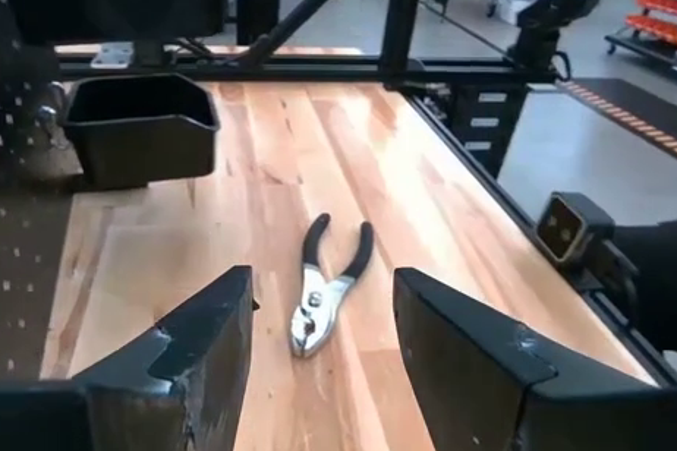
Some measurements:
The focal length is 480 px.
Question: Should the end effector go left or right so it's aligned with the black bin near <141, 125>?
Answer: left

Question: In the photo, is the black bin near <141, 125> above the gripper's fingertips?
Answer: yes

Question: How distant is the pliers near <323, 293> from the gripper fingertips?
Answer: 22.5 cm

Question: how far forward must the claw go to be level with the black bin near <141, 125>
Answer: 22.8 cm

